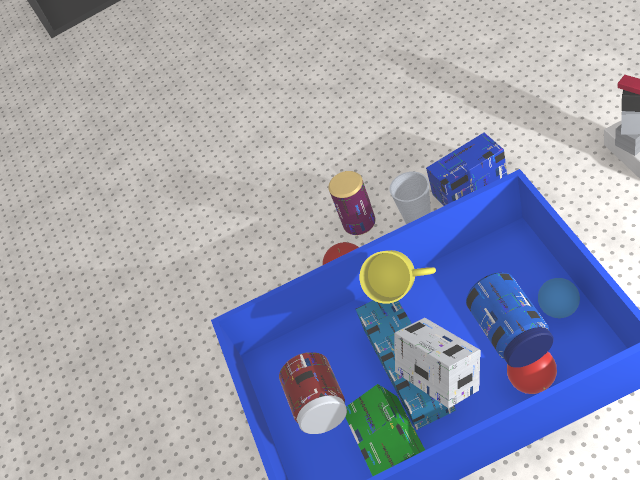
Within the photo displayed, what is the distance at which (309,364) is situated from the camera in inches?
50.29

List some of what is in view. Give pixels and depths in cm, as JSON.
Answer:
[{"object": "mug", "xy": [389, 276], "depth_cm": 137.5}]

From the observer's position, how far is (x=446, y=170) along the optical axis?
152.3 centimetres

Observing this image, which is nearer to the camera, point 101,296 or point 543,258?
point 543,258

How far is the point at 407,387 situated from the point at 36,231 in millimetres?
1003

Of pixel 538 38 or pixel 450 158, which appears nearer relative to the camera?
pixel 450 158

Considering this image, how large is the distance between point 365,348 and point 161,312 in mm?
433

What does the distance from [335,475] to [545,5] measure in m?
1.181

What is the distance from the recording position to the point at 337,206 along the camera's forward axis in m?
1.532

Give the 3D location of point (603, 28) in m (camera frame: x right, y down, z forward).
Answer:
(0.615, -0.459, 1.762)

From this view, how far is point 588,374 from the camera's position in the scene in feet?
3.801

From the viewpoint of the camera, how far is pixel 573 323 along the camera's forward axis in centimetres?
134.5

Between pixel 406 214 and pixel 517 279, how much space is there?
240 mm

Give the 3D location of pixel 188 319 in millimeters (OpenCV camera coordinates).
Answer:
(-254, 154, 1571)

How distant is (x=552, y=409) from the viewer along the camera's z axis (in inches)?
46.76

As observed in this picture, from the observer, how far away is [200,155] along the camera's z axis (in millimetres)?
1858

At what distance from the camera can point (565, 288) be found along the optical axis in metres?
1.315
